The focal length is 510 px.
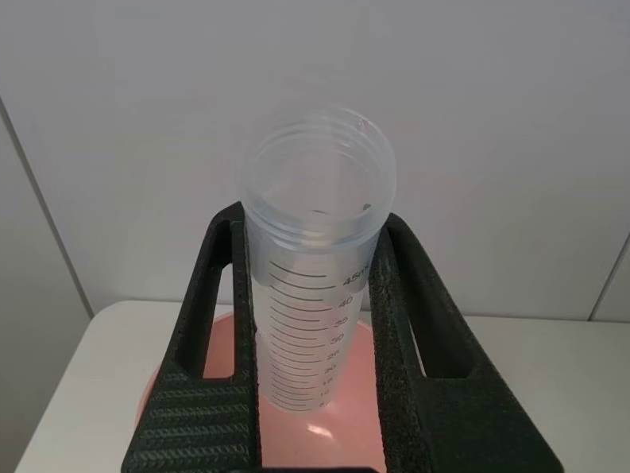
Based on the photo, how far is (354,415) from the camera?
0.318 m

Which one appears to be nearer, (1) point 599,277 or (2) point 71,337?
(1) point 599,277

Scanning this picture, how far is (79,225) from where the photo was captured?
1.205ft

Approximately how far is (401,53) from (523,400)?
0.779 ft

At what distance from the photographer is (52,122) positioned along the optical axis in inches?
12.15

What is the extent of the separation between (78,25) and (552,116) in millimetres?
267

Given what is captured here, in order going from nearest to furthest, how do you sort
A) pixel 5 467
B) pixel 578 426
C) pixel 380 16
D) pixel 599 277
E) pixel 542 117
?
pixel 380 16 < pixel 542 117 < pixel 578 426 < pixel 599 277 < pixel 5 467

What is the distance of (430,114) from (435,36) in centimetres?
4.5

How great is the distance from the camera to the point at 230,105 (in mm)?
300

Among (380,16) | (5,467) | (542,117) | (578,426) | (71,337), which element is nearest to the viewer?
(380,16)

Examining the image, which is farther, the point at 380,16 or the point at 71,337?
the point at 71,337

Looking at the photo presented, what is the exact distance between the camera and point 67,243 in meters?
0.380

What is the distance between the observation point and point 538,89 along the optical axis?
0.289m

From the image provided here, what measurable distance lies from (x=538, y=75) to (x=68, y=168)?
0.291 m

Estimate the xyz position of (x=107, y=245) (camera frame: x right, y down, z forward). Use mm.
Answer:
(-160, 7, 380)

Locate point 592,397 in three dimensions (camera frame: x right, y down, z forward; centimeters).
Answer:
(18.1, 10.6, 35.4)

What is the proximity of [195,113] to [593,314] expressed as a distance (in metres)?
0.325

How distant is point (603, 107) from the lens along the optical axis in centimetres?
29.4

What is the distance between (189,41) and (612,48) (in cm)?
21.8

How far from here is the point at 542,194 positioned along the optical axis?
335 millimetres

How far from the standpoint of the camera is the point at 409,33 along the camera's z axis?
10.64 inches

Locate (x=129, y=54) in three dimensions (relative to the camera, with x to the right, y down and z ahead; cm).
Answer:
(-10.5, -10.3, 28.0)

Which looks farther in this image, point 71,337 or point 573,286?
point 71,337
